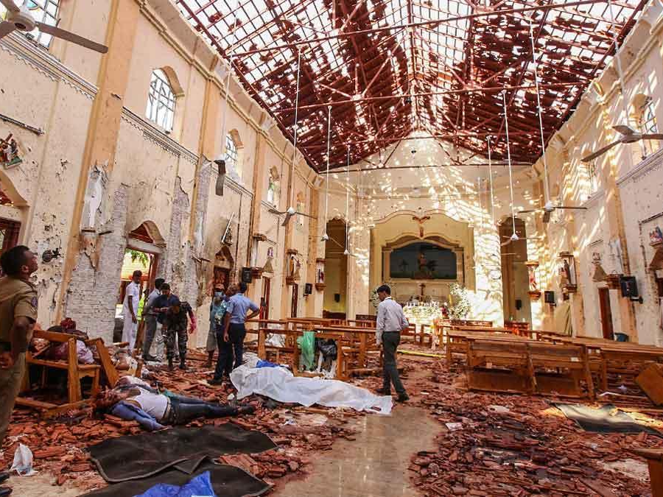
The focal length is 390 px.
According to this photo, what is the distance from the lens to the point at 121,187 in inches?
296

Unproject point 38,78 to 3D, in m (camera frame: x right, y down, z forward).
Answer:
(-4.74, -2.76, 5.80)

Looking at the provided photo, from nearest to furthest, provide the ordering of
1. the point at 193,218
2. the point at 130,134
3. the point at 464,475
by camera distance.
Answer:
the point at 464,475 → the point at 130,134 → the point at 193,218

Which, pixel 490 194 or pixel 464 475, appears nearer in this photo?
pixel 464 475

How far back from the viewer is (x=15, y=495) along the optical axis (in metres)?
2.38

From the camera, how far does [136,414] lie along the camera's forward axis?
3824 mm

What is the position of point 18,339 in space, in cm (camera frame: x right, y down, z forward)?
(-207, 60, 236)

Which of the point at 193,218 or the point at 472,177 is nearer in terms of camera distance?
the point at 193,218

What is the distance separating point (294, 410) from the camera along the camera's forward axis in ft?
16.5

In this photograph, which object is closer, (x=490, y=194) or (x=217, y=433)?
(x=217, y=433)

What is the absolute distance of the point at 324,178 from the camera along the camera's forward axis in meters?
20.2

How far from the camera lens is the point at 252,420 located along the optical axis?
440 centimetres

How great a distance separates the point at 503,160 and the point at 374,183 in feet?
19.6

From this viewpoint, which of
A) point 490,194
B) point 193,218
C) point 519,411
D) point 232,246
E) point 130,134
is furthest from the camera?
point 490,194

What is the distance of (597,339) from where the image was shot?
923 cm

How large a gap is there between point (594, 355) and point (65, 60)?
10.9 m

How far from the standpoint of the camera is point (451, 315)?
18.6 m

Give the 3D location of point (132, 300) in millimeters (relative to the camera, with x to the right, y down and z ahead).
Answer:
(-3897, 1009, 7220)

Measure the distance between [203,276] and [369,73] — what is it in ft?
31.9

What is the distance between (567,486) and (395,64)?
1480cm

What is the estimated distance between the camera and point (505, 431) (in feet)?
15.7

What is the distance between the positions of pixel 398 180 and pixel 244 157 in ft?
31.3

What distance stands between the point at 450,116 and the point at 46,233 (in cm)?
1723
